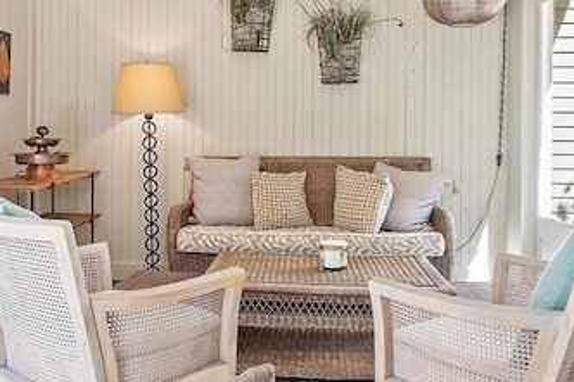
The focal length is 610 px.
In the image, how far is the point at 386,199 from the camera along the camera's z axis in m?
3.85

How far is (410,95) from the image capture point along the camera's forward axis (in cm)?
440

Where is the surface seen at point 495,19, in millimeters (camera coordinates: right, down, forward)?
(1501, -1239, 4315)

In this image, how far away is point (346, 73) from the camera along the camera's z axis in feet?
14.1

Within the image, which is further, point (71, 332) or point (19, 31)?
point (19, 31)

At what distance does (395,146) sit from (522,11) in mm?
1265

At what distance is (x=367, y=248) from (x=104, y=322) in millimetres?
2183

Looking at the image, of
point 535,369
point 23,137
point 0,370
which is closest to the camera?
point 535,369

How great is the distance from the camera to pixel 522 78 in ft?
13.5

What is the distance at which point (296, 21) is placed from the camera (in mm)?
4331

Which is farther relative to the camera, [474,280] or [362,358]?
[474,280]

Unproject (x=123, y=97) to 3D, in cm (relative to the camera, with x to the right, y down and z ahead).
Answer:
(-108, -62, 391)

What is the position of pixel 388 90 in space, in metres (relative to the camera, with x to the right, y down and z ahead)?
(0.73, -0.74, 4.39)

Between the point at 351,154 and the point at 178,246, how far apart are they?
1.46 m

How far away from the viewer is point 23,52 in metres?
4.22

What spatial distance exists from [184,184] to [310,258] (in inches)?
67.1

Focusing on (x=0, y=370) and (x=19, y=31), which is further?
(x=19, y=31)

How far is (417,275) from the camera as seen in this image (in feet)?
8.95

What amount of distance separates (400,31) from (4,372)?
340 centimetres

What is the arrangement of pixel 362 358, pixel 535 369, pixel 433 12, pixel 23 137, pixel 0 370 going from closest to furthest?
pixel 535 369 → pixel 0 370 → pixel 362 358 → pixel 433 12 → pixel 23 137

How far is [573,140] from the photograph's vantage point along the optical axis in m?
3.61

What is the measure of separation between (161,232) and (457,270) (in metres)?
2.18

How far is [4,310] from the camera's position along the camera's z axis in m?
1.89
